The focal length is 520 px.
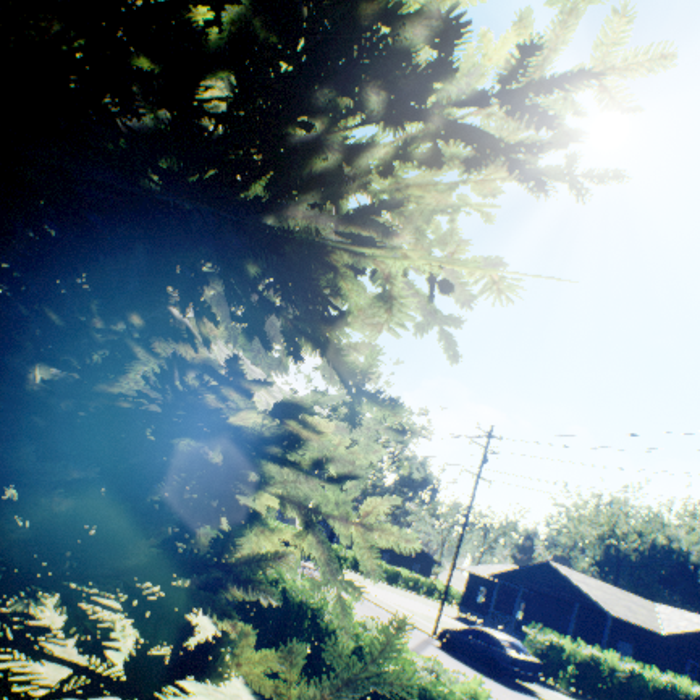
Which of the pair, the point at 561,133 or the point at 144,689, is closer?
the point at 144,689

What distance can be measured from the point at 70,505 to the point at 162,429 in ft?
7.11

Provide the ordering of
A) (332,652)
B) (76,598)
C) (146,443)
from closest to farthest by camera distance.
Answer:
(76,598)
(332,652)
(146,443)

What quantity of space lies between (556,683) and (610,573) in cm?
4972

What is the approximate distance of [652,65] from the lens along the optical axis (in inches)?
178

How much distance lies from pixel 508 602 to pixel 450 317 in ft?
154

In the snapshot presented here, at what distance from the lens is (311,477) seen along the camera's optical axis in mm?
5059

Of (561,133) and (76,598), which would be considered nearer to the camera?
(76,598)

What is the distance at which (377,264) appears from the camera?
2844mm

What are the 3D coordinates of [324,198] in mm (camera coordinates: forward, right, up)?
(3537, -193, 979)

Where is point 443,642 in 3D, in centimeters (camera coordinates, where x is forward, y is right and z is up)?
(2365, 437, -1389)

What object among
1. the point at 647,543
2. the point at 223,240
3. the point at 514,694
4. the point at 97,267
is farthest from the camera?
the point at 647,543

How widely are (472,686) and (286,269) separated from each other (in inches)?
260

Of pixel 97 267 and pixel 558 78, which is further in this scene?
pixel 97 267

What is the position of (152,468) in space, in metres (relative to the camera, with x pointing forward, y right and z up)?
(4.48, -1.82, -1.09)

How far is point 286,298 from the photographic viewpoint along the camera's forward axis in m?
3.33

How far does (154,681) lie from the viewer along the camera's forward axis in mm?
1872

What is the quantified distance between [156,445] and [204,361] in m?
0.89

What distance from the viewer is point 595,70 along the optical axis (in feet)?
14.8

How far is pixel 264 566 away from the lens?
2444 mm

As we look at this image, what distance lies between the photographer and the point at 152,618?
207cm

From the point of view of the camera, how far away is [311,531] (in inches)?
191

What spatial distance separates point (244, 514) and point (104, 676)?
281 centimetres
